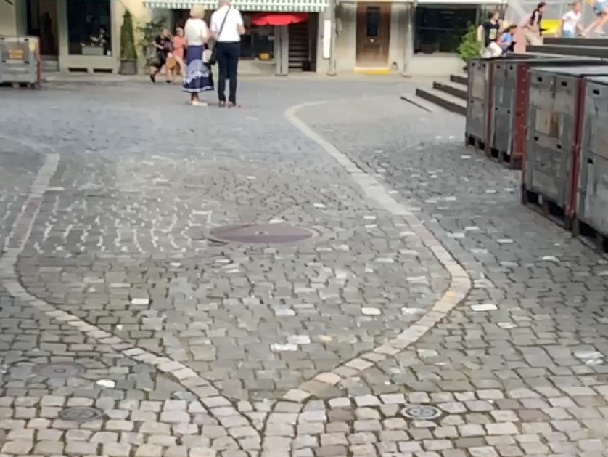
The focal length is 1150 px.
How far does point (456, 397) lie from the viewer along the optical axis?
13.4 ft

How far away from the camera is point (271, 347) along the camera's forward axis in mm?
4631

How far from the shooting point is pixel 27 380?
4165mm

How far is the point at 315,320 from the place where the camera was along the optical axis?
4962 millimetres

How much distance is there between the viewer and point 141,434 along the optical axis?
3748mm
